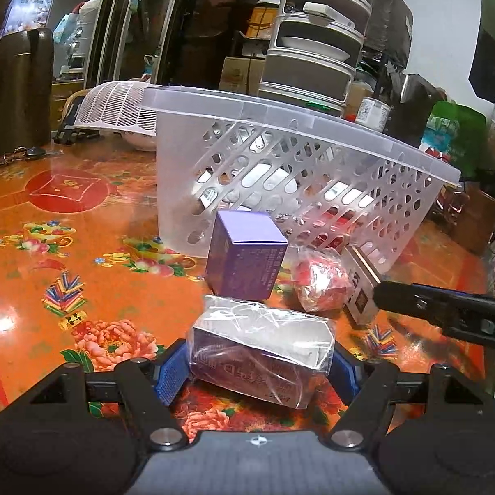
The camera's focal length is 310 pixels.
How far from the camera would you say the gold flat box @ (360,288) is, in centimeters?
That's 21.3 centimeters.
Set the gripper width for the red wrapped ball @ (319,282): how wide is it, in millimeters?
roughly 41 millimeters
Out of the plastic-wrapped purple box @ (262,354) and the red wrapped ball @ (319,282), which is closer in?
It's the plastic-wrapped purple box.
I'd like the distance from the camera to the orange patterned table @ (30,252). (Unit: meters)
I'd estimate 0.210 meters.
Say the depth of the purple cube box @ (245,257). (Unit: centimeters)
About 18.9 centimeters from the camera.
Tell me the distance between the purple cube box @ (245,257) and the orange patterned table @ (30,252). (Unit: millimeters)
My estimate is 189 millimeters.
